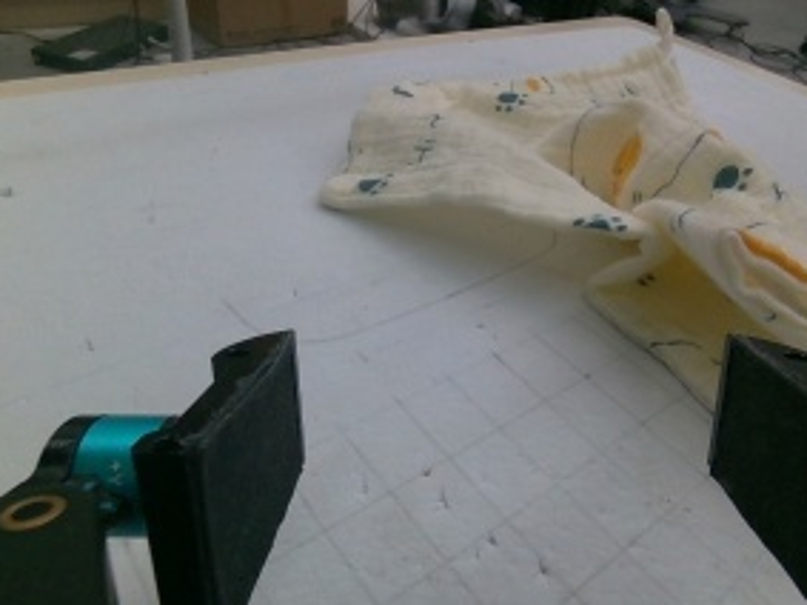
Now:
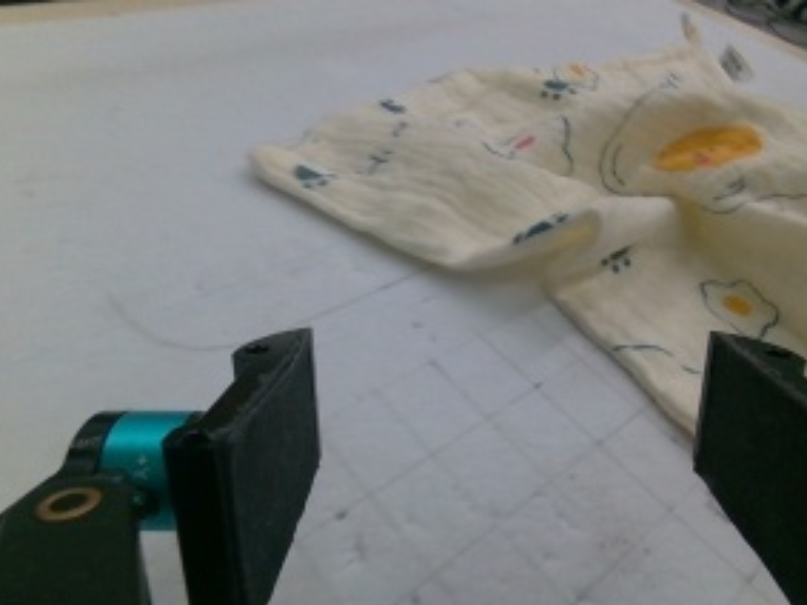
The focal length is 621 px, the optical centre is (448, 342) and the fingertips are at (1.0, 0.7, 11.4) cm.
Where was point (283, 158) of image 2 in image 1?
[346, 183]
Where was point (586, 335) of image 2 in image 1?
[625, 335]
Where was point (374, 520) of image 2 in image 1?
[455, 478]
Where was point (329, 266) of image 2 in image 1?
[402, 278]
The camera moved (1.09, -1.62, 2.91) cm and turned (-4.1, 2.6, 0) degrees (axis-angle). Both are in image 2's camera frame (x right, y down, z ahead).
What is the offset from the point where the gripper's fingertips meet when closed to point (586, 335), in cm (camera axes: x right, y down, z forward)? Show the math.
Match in image 1: (625, 335)
Lens distortion: small
Corrected for the turn = (625, 335) rotated by (4.1, -2.6, 0) degrees = (595, 291)
Parallax in y = 291 - 335 = -44 px
Pixels from centre = 291 - 342 = -51 px
Depth = (focal length * move down - pixels from centre * move ahead) / parallax = (621 * (-1.62) - (-51) * 2.91) / (-44) = (-1006.02 - (-148.41)) / (-44) = -857.61 / (-44) = 19.5 cm
Right of the camera = (x - centre x) * depth / focal length = (586 - 448) * 19.5 / 621 = 4.3 cm
Down from the camera = (y - centre y) * depth / focal length = (335 - 342) * 19.5 / 621 = -0.2 cm
Offset = (right, down, depth) - fingertips = (4.3, -0.2, 19.5) - (1.0, 0.7, 11.4) = (3.3, -0.9, 8.1) cm
Between the fingers? no
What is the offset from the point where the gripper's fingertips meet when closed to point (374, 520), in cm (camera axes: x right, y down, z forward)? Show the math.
Match in image 1: (455, 478)
Lens distortion: small
Corrected for the turn = (455, 478) rotated by (4.1, -2.6, 0) degrees = (427, 432)
Parallax in y = 432 - 520 = -88 px
Pixels from centre = 432 - 342 = 90 px
Depth = (focal length * move down - pixels from centre * move ahead) / parallax = (621 * (-1.62) - 90 * 2.91) / (-88) = (-1006.02 - 261.9) / (-88) = -1267.92 / (-88) = 14.4 cm
Right of the camera = (x - centre x) * depth / focal length = (374 - 448) * 14.4 / 621 = -1.7 cm
Down from the camera = (y - centre y) * depth / focal length = (520 - 342) * 14.4 / 621 = 4.1 cm
Offset = (right, down, depth) - fingertips = (-1.7, 4.1, 14.4) - (1.0, 0.7, 11.4) = (-2.7, 3.4, 3.0) cm
Between the fingers? no
